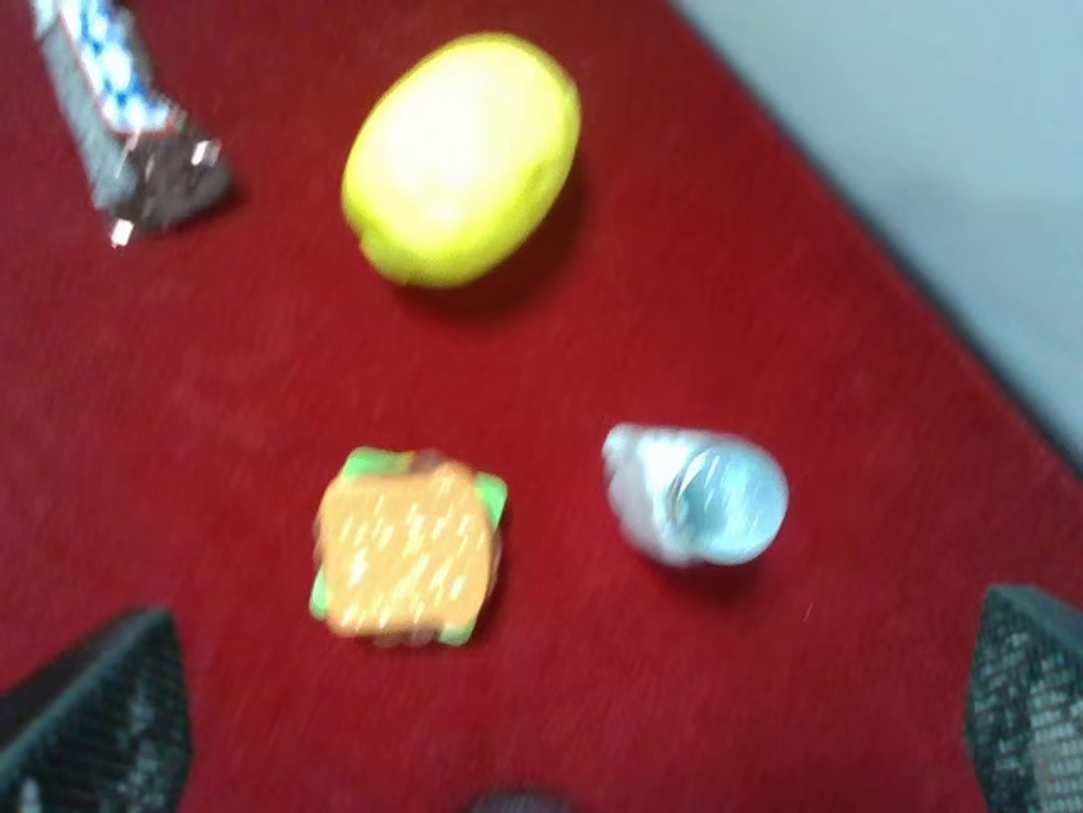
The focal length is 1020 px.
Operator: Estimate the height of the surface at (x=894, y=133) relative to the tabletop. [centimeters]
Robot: 2.9 centimeters
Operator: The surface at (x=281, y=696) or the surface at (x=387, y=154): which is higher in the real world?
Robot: the surface at (x=387, y=154)
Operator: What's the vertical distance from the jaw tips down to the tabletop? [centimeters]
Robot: 23.0 centimeters
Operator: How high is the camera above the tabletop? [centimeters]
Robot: 34.7 centimeters
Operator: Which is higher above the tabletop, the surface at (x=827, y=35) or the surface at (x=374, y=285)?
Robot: the surface at (x=827, y=35)
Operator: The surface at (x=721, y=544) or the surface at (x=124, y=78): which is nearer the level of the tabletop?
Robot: the surface at (x=124, y=78)
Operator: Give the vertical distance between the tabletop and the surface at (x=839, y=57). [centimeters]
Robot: 3.3 centimeters
